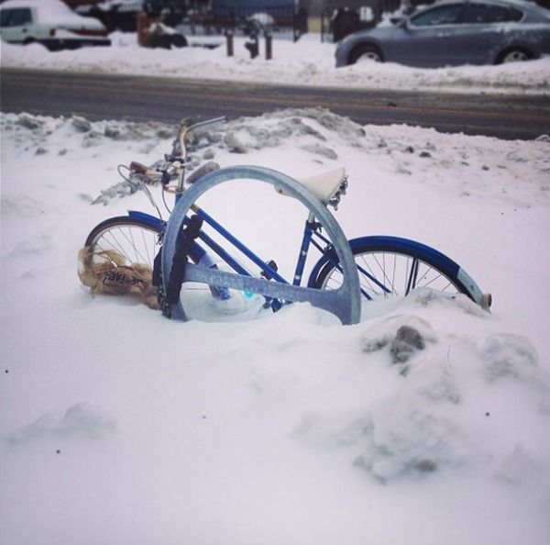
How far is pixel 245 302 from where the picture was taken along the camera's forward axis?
3057 mm

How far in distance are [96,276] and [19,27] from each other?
19686mm

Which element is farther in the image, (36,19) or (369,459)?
(36,19)

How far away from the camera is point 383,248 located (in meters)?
2.67

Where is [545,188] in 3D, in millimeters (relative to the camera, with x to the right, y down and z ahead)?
(2358, -730, 5059)

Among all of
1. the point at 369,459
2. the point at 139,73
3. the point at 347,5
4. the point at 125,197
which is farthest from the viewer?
the point at 347,5

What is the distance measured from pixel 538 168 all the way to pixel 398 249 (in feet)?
12.4

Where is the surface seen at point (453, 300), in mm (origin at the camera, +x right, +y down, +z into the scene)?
(791, 124, 2576)

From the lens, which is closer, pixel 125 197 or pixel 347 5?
pixel 125 197

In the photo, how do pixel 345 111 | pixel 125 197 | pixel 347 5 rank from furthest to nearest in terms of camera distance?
pixel 347 5
pixel 345 111
pixel 125 197

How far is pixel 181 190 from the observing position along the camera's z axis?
288 cm

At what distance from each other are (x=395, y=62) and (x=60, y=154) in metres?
9.02

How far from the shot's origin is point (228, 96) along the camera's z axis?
11.2m

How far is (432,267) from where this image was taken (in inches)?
103

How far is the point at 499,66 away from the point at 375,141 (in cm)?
695

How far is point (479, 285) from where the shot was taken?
344cm

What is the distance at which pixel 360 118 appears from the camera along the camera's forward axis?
8.65m

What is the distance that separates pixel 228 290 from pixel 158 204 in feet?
6.57

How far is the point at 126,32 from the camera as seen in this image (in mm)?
27688

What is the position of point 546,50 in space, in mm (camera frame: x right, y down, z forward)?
(5339, -4349, 11414)

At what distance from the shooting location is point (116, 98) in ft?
37.5

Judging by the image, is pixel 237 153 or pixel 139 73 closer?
pixel 237 153

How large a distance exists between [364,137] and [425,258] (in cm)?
427
